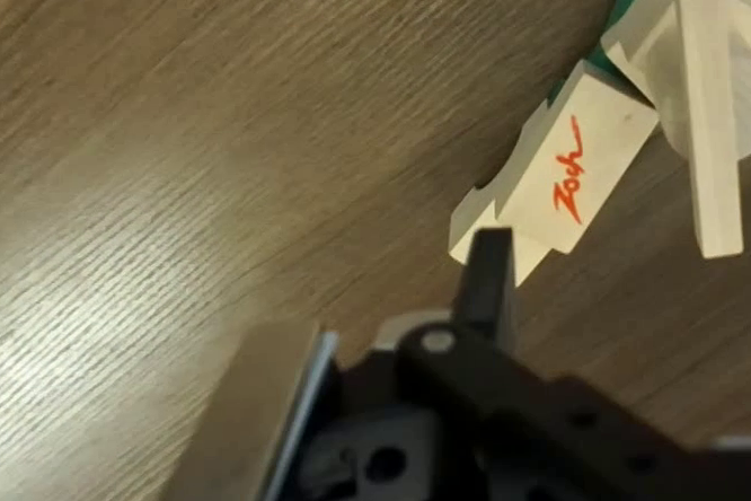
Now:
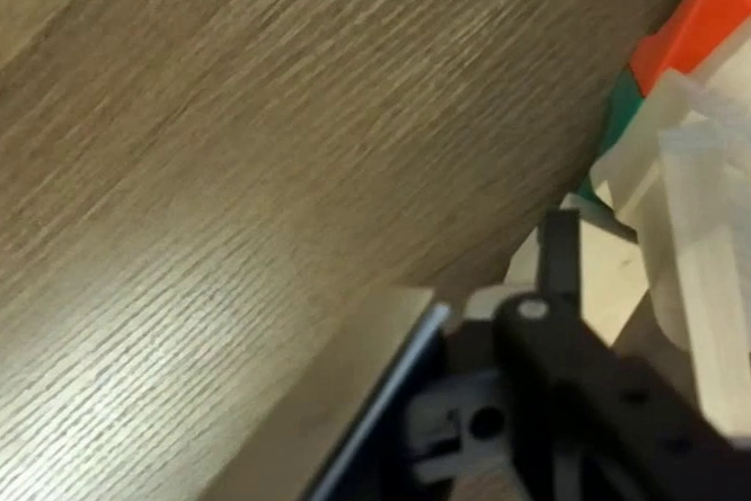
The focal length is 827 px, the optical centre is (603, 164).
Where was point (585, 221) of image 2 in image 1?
[597, 82]
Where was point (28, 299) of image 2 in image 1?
[96, 146]
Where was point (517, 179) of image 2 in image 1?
[532, 55]
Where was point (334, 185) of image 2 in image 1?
[373, 52]
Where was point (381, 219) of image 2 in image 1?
[412, 85]
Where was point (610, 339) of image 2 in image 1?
[612, 187]
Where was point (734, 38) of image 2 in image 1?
out of view
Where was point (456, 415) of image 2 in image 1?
on the gripper
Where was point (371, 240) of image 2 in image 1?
[402, 104]
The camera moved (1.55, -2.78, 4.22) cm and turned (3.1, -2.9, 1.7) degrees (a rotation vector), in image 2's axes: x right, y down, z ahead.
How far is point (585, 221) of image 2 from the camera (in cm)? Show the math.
Match in image 1: (597, 82)
Lens distortion: small
With the camera's turn undone = (597, 82) rotated by (-3.1, 2.9, -1.7) degrees = (637, 127)
Shift in y = 127 - 221 = -94 px
Pixels from centre = 127 - 164 = -37 px
Depth = (focal length * move down - pixels from centre * move ahead) / shift = (827 * (-2.78) - (-37) * 4.22) / (-94) = (-2299.06 - (-156.14)) / (-94) = -2142.92 / (-94) = 22.8 cm
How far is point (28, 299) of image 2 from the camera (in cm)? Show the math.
Match in image 1: (96, 146)
Lens distortion: small
With the camera's turn undone = (96, 146) rotated by (-3.1, 2.9, -1.7) degrees = (152, 205)
Shift in x = 152 - 28 = 124 px
Pixels from centre = 152 - 603 = -451 px
Depth = (focal length * move right - pixels from centre * move ahead) / shift = (827 * 1.55 - (-451) * 4.22) / 124 = (1281.85 - (-1903.22)) / 124 = 3185.07 / 124 = 25.7 cm
